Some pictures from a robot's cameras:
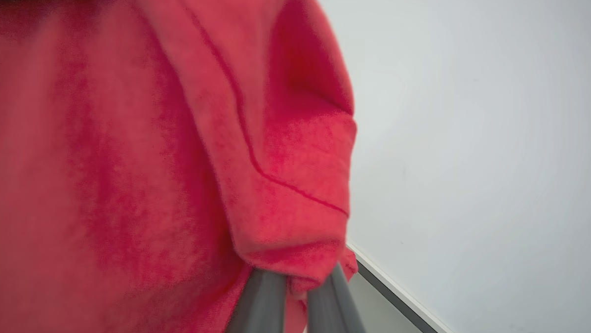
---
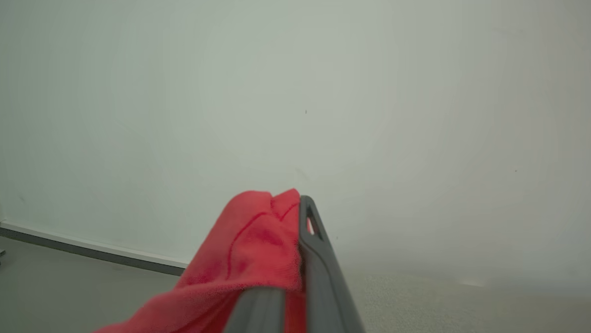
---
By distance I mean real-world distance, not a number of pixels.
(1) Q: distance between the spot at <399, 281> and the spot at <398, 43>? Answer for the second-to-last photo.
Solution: 25.1 in.
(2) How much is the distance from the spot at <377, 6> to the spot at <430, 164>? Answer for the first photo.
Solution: 16.2 in.
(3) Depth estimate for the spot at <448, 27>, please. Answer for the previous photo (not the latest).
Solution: 19.3 in.
